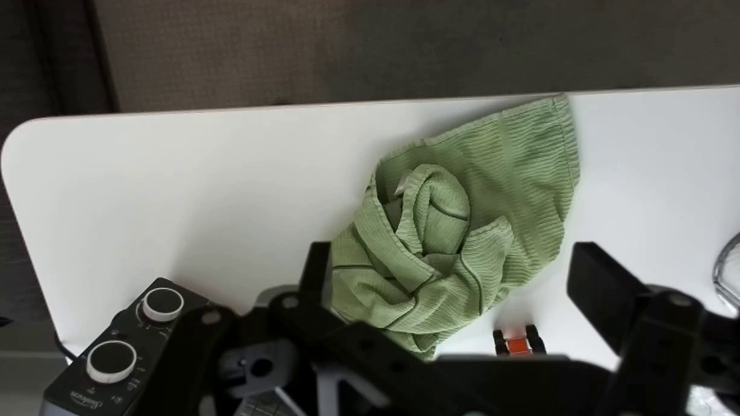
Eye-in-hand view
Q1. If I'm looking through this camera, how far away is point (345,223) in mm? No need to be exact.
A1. The photo places point (345,223) at a depth of 528 mm.

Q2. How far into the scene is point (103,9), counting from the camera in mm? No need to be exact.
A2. The estimated depth of point (103,9) from the camera is 1254 mm.

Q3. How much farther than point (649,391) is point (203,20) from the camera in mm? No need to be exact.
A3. The depth gap between point (649,391) and the farther point (203,20) is 1157 mm.

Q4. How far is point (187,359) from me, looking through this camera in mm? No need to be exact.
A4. The camera is separated from point (187,359) by 93 mm.

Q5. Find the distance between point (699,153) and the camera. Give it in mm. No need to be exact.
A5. Looking through the camera, point (699,153) is about 456 mm away.

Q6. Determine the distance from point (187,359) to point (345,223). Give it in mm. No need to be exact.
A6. Point (345,223) lies at a distance from point (187,359) of about 436 mm.

